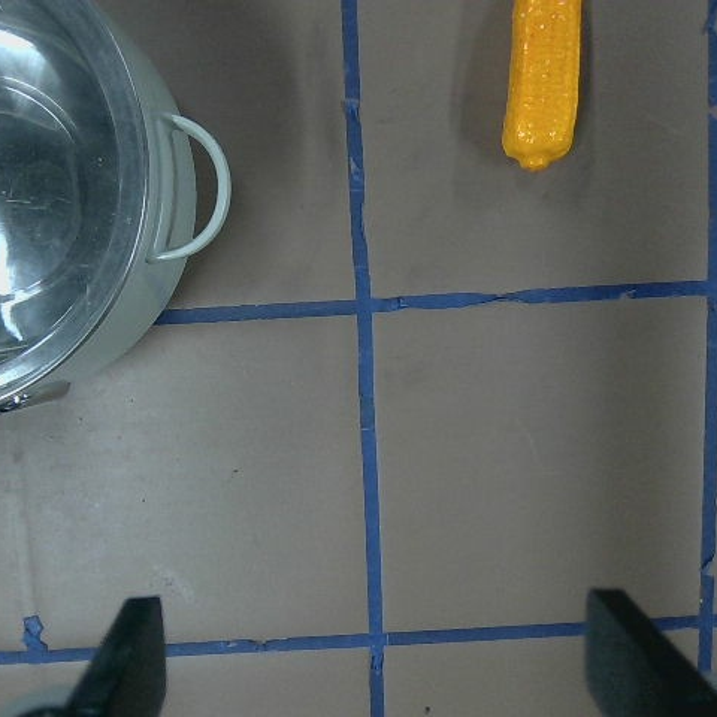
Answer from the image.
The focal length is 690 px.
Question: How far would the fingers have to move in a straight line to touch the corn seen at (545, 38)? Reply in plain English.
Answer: Straight-line range from the fingertips to the corn seen at (545, 38): 14.6 in.

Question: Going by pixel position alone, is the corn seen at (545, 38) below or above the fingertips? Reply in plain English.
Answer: The corn seen at (545, 38) appears above the fingertips in the photo.

